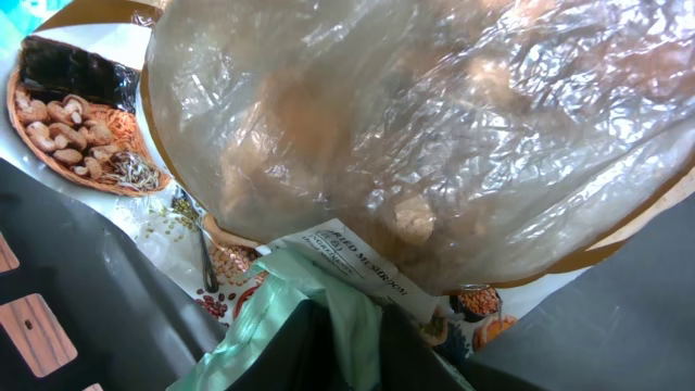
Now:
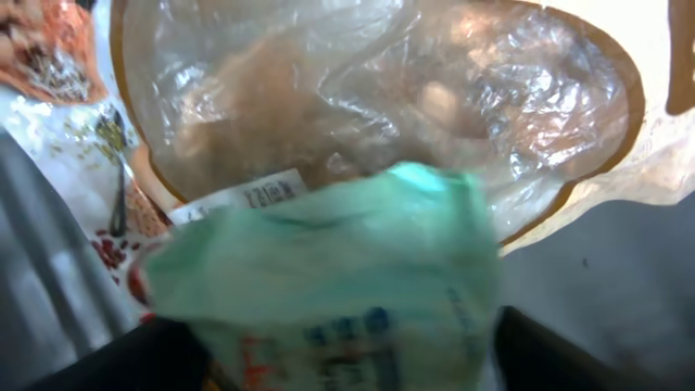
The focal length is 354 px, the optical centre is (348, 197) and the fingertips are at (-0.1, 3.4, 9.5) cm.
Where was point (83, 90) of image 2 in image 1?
[154, 179]
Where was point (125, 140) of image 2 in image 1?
[196, 211]
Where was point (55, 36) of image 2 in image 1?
[124, 142]
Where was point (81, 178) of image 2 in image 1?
[171, 250]
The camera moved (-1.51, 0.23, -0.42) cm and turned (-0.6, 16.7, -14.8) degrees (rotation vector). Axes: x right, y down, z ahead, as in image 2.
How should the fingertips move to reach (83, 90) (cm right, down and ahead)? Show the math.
Match in image 1: (154, 179)
Lens distortion: small
Without the rotation = (154, 179) rotated by (0.6, -16.7, 14.8) degrees = (5, 94)
Shift in x = 5 - 83 = -78 px
Pixels from centre = 5 - 348 = -343 px
Depth = (focal length * move right - pixels from centre * move ahead) / shift = (354 * (-1.51) - (-343) * (-0.42)) / (-78) = (-534.54 - 144.06) / (-78) = -678.6 / (-78) = 8.7 cm
Right of the camera = (x - centre x) * depth / focal length = (83 - 348) * 8.7 / 354 = -6.5 cm
Down from the camera = (y - centre y) * depth / focal length = (90 - 197) * 8.7 / 354 = -2.6 cm
From the fingertips = (right, down, depth) - fingertips = (-6.5, -2.6, 8.7) - (-0.1, 3.4, 9.5) = (-6.4, -6.0, -0.8) cm
Would the fingertips close on that exact spot? no
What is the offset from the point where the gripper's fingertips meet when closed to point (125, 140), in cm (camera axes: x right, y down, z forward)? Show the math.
Match in image 1: (196, 211)
Lens distortion: small
Without the rotation = (196, 211) rotated by (0.6, -16.7, 14.8) degrees = (55, 148)
Shift in x = 55 - 125 = -70 px
Pixels from centre = 55 - 348 = -293 px
Depth = (focal length * move right - pixels from centre * move ahead) / shift = (354 * (-1.51) - (-293) * (-0.42)) / (-70) = (-534.54 - 123.06) / (-70) = -657.6 / (-70) = 9.4 cm
Right of the camera = (x - centre x) * depth / focal length = (125 - 348) * 9.4 / 354 = -5.9 cm
Down from the camera = (y - centre y) * depth / focal length = (140 - 197) * 9.4 / 354 = -1.5 cm
From the fingertips = (right, down, depth) - fingertips = (-5.9, -1.5, 9.4) - (-0.1, 3.4, 9.5) = (-5.8, -4.9, -0.1) cm
Would the fingertips close on that exact spot? no
